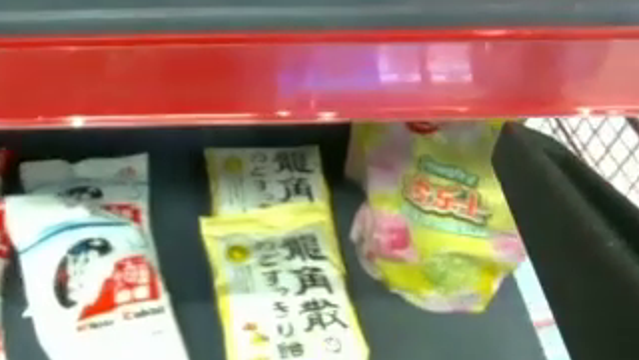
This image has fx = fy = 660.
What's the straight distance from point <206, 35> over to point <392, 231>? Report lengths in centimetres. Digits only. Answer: 37.5
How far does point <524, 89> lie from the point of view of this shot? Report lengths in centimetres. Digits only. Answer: 30.1
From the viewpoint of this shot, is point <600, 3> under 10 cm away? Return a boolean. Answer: false
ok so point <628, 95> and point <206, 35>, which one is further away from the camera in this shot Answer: point <628, 95>
